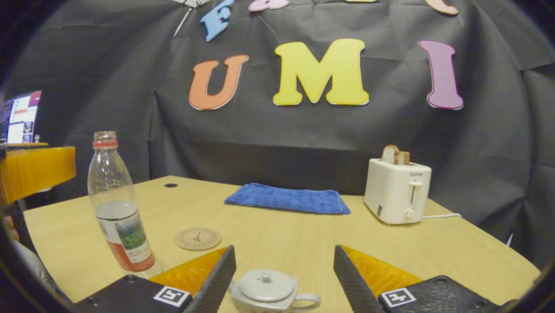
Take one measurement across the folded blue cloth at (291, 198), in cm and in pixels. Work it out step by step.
Actual size: about 35.2 cm
Edges: (233, 193), (345, 204)
Size in the image = sqrt((345 - 233)^2 + (204 - 193)^2) = 113 px
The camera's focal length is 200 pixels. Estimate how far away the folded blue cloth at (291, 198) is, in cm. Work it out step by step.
Depth = focal length * actual size / size in the image = 200 * 35.2 / 113 = 62.3 cm
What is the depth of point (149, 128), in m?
0.872
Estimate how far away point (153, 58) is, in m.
0.811
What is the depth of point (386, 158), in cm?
54.3
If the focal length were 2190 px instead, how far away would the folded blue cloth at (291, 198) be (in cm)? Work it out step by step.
Depth = focal length * actual size / size in the image = 2190 * 35.2 / 113 = 682.2 cm
